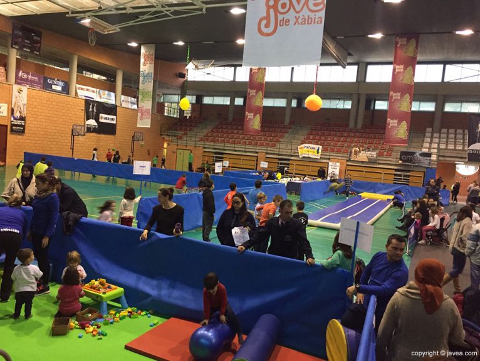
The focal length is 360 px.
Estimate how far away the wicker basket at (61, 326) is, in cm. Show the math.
Endpoints: (51, 326), (70, 326)
Physical size ~ 22.0 cm
Apparent size = 70 - 51 = 19 px
Distance from the camera = focal length * physical size / apparent size = 360 * 22.0 / 19 = 416.8 cm
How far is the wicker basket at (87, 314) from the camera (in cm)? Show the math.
Endpoints: (75, 319), (100, 313)
Physical size ~ 32.2 cm
Apparent size = sqrt((100 - 75)**2 + (319 - 313)**2) = 26 px
Distance from the camera = focal length * physical size / apparent size = 360 * 32.2 / 26 = 445.8 cm
